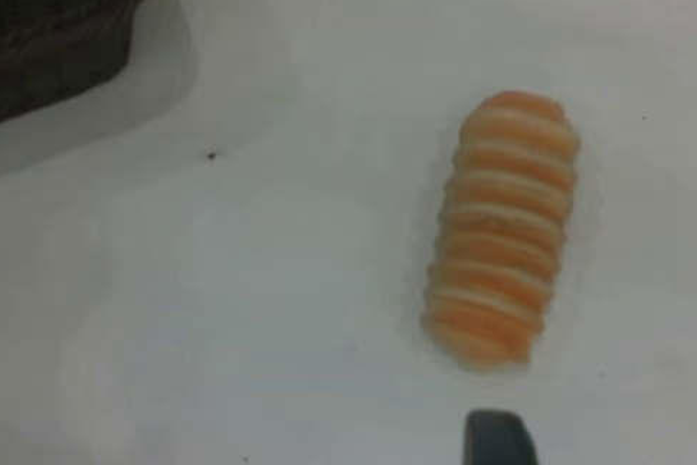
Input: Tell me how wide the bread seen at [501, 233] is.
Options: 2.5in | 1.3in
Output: 2.5in
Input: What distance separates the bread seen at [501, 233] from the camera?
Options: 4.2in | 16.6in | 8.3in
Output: 16.6in
